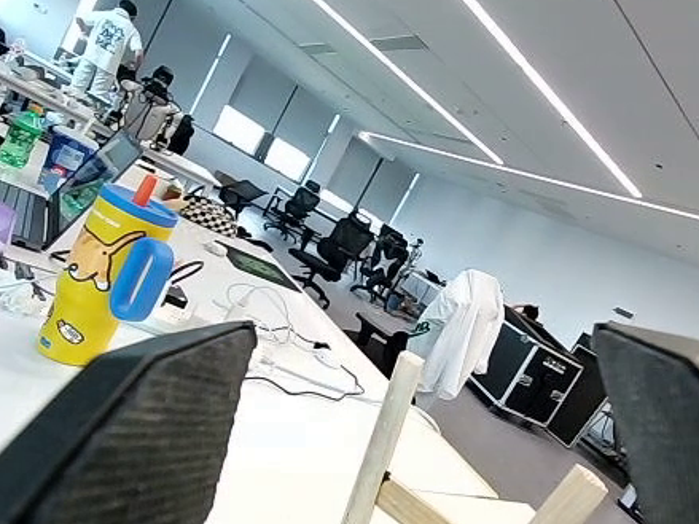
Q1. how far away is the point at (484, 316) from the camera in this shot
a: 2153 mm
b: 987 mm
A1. a: 2153 mm

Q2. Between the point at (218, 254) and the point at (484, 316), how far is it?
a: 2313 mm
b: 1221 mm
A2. b: 1221 mm

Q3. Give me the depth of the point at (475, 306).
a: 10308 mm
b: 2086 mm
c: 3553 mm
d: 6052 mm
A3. b: 2086 mm

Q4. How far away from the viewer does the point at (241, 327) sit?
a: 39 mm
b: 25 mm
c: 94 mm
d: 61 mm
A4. c: 94 mm

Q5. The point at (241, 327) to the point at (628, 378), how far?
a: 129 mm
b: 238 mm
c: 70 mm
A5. c: 70 mm

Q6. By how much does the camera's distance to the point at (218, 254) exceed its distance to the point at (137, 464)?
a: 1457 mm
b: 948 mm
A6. a: 1457 mm

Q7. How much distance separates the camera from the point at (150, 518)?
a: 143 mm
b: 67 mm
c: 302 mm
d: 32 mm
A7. b: 67 mm

